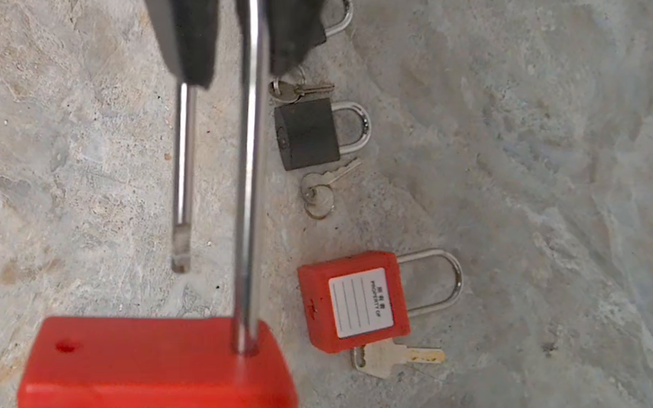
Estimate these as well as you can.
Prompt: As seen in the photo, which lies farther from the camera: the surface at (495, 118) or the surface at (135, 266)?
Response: the surface at (495, 118)

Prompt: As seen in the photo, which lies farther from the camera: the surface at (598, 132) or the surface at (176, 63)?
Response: the surface at (598, 132)

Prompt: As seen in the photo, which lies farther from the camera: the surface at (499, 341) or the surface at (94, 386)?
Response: the surface at (499, 341)

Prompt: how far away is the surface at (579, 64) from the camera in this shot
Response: 383 mm

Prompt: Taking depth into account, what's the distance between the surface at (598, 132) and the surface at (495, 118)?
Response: 68 mm

